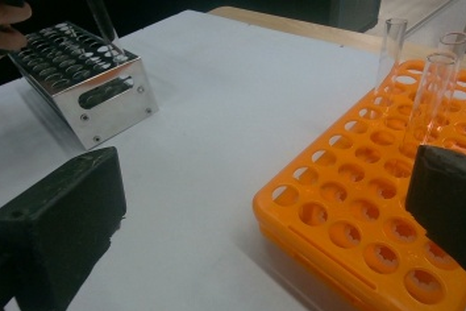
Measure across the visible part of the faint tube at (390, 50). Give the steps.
Real size: about 7.1 cm
Edge pixels: (381, 104), (397, 18)
Size in pixels = sqrt((397 - 381)^2 + (104 - 18)^2) = 87 px
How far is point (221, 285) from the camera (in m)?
0.203
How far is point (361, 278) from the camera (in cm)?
15.0
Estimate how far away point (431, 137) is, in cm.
21.6
